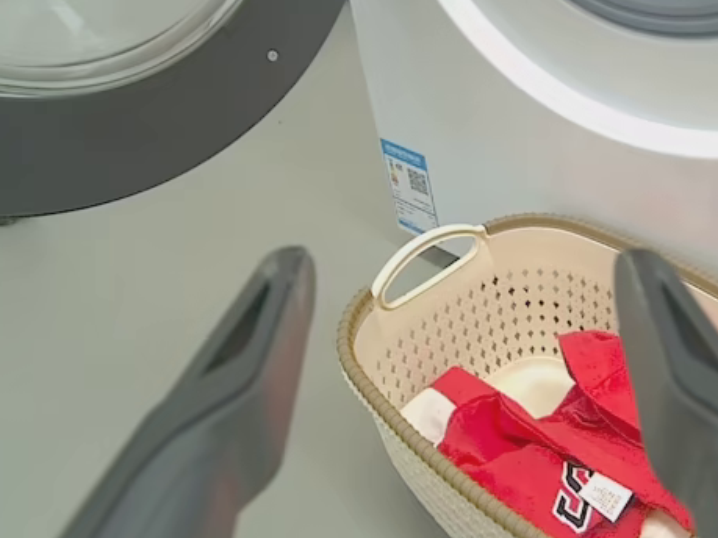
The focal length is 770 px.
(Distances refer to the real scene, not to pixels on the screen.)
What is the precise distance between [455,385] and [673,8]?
0.316m

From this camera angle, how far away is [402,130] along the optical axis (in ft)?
2.413

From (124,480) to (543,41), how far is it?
0.554m

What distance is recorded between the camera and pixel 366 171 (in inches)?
40.96

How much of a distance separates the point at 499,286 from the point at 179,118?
0.290m

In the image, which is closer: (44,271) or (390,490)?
(390,490)

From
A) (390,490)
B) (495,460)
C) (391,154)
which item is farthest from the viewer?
(391,154)

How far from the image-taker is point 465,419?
0.531 m

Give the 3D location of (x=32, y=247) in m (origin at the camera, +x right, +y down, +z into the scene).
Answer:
(-0.424, -0.030, 1.026)

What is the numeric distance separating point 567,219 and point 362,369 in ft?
0.695

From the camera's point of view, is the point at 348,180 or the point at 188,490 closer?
the point at 188,490

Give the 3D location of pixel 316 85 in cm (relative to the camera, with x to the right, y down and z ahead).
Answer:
(-7.4, -31.0, 127.4)

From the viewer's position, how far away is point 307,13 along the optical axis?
22.44 inches

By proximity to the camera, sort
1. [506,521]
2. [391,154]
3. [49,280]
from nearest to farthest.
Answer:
[506,521] → [391,154] → [49,280]

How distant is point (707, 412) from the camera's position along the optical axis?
0.086 m

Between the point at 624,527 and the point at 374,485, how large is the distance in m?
0.232

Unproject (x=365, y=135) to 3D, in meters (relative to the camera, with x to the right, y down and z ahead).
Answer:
(0.005, -0.199, 1.112)

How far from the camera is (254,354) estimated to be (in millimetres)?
94

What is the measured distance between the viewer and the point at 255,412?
0.090 metres

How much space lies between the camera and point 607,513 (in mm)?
458

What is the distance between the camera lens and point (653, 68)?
0.510 m

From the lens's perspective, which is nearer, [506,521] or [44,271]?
[506,521]

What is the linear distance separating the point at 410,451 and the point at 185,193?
26.88 inches
